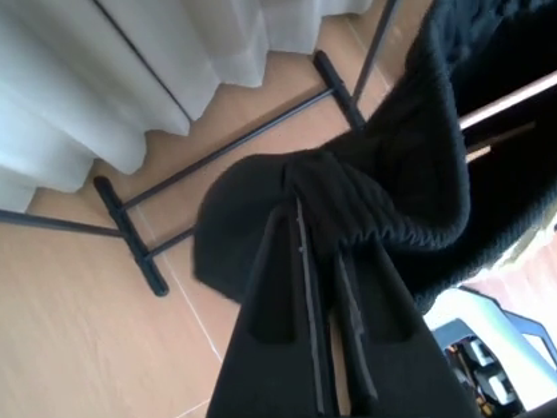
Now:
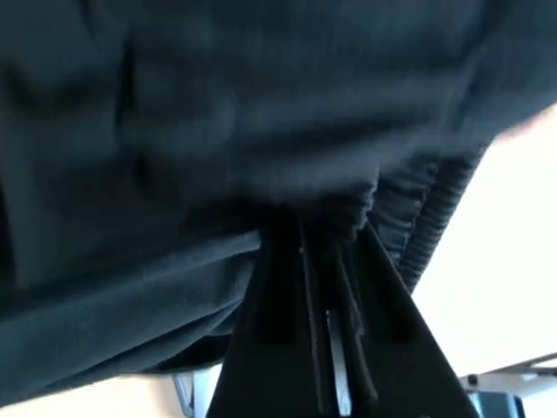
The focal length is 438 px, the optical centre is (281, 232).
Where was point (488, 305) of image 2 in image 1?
out of view
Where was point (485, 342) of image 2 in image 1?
out of view
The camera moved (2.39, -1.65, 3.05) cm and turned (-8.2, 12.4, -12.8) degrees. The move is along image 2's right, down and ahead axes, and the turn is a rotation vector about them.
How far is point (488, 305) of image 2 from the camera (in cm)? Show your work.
Same point in image 1: out of view, so can't triangulate
Depth by eye ≈ 143.6 cm
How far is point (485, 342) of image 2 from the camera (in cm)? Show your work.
Same point in image 1: out of view, so can't triangulate
Depth by eye ≈ 144.0 cm
